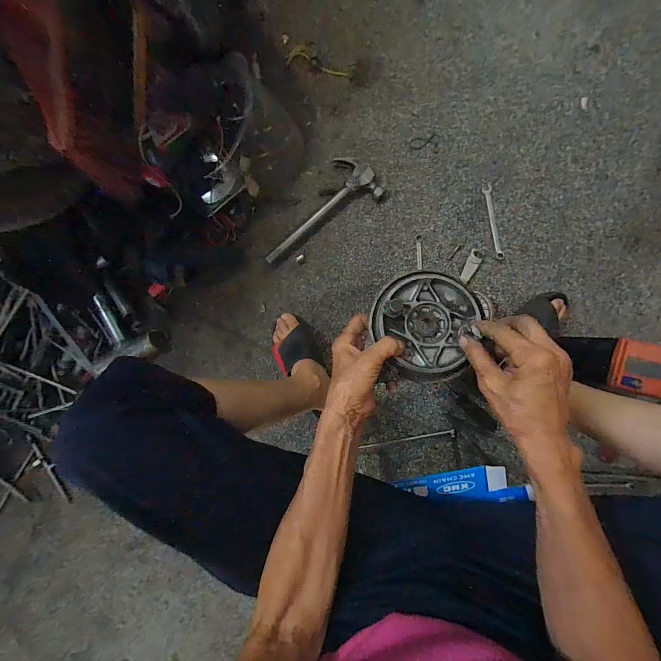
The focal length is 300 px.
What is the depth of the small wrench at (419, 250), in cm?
63.9
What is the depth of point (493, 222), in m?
0.62
